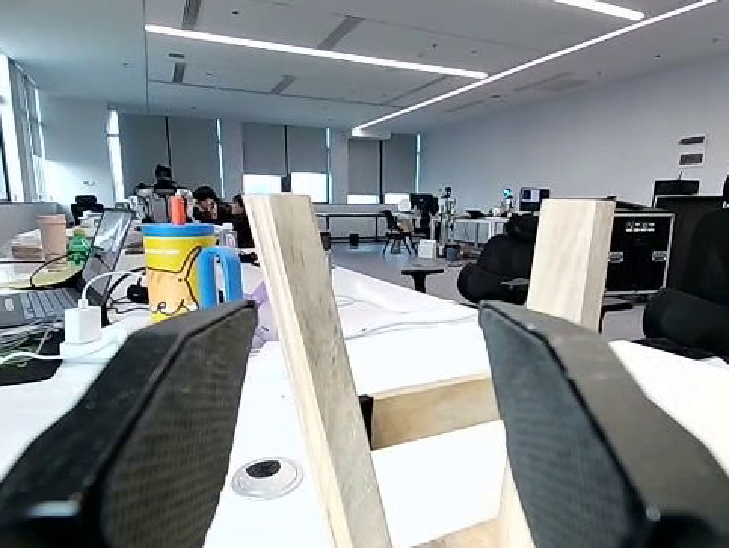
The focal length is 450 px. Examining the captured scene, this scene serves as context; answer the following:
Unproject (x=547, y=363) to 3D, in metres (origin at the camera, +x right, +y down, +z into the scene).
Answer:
(0.028, 0.014, 0.070)

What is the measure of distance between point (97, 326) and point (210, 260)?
26.8 centimetres

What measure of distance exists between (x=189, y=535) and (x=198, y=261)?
524 mm

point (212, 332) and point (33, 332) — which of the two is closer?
point (212, 332)

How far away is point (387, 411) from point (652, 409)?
0.508 feet

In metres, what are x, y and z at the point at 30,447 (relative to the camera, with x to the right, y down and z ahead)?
(-0.040, 0.021, 0.055)

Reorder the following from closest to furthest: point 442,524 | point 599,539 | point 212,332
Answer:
point 599,539, point 212,332, point 442,524

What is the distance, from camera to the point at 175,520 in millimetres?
64

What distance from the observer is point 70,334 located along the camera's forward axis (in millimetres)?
673

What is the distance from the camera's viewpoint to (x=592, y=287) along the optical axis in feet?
0.794

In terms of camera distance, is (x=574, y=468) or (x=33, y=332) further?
(x=33, y=332)

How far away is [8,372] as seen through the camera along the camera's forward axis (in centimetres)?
62.7

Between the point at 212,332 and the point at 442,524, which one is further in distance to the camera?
the point at 442,524

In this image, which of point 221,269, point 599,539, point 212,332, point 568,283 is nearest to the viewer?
point 599,539

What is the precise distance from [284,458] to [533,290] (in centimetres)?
27.7

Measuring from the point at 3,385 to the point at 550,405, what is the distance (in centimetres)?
72.6

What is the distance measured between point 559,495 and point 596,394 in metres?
0.016

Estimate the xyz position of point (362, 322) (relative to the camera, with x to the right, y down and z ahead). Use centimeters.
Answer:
(-0.3, 9.5, 88.7)

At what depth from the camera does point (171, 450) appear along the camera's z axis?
6.4 centimetres

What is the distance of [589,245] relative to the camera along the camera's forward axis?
0.238 meters

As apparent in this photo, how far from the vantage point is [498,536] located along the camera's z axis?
0.259 metres

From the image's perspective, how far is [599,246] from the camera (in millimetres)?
243

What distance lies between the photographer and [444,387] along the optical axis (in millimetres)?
220
